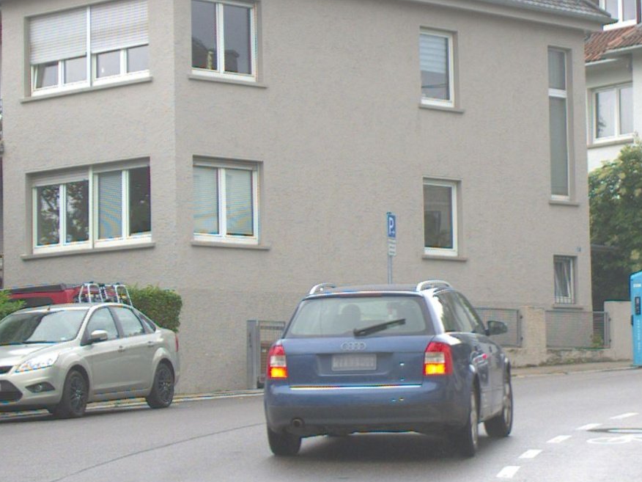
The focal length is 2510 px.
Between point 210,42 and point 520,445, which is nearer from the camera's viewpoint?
point 520,445

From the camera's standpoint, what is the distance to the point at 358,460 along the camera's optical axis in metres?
20.3

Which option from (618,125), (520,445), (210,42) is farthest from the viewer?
(618,125)

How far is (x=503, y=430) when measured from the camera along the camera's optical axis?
74.7 feet

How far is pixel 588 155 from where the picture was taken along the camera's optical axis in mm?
53778

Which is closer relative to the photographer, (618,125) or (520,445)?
(520,445)

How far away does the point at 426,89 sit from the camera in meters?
49.9

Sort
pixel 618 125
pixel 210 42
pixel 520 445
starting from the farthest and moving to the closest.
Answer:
pixel 618 125 > pixel 210 42 > pixel 520 445

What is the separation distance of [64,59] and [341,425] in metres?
29.6

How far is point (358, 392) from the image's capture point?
1972 centimetres

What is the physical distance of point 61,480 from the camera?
60.7ft

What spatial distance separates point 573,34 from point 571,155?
256 centimetres

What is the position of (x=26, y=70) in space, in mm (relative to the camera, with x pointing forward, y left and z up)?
(48774, 5735, 3290)

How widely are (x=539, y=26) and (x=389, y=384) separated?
110 ft

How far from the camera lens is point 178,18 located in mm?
45794

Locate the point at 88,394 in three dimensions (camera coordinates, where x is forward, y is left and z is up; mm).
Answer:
(31390, 2920, -1907)

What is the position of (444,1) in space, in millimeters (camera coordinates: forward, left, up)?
(50345, -2459, 4737)

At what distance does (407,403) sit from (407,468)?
503 mm

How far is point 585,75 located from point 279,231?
32.9 feet

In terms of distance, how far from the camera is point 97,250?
4720 centimetres

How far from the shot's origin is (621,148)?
64567 millimetres

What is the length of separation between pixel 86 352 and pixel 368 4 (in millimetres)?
18832
